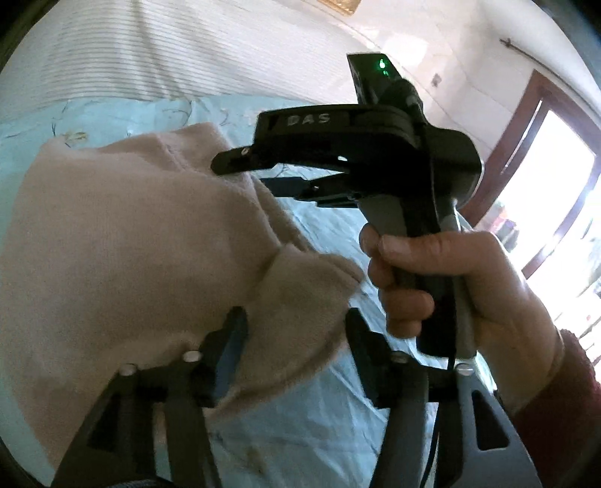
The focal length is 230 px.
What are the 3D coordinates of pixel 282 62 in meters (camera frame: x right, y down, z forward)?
(-0.031, -0.433, 0.399)

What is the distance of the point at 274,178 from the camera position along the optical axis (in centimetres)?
19.3

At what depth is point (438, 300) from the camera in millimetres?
109

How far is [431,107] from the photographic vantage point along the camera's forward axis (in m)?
1.07

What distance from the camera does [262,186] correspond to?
178 millimetres

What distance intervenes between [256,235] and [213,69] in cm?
42.2

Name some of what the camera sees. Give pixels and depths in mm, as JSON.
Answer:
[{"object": "beige fleece garment", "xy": [124, 255], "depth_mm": 104}]

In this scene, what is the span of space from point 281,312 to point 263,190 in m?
0.10

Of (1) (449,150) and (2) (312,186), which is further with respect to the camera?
(2) (312,186)

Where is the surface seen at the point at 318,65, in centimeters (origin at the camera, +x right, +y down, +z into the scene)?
(5.8, -47.7, 44.9)

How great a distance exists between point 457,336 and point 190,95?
522 mm

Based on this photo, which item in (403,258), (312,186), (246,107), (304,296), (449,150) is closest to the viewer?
(449,150)

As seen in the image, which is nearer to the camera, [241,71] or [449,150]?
[449,150]

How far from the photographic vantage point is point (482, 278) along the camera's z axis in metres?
0.09

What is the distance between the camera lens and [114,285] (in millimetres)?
95

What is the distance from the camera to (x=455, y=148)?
77mm

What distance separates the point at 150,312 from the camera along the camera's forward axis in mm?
101

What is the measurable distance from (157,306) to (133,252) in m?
0.03
